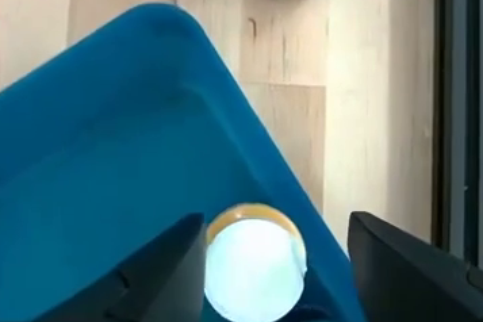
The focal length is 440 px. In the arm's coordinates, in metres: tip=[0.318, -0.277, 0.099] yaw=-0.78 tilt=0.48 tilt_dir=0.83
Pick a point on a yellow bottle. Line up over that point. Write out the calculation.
Yellow bottle: at (256, 269)
Going straight down, the gripper lands at: (286, 234)
Gap right in the picture ≈ -0.007 m
Gap up in the picture ≈ -0.008 m
Picture right, in the arm's axes = (cos(yaw), sin(yaw)) = (cos(-0.78), sin(-0.78)) = (0.711, -0.703)
Picture up, in the arm's axes = (-sin(yaw), cos(yaw)) = (0.703, 0.711)
Move = gap right · picture right + gap up · picture up = -0.007 · (0.711, -0.703) + (-0.008) · (0.703, 0.711) = (-0.011, -0.001) m
Target = tip + move = (0.318, -0.277) + (-0.011, -0.001) = (0.307, -0.278) m
Distance to move = √((-0.011)² + (-0.001)²) = 0.011 m
Lined up before moving (within 0.02 m)? 0.011 < 0.02, so yes
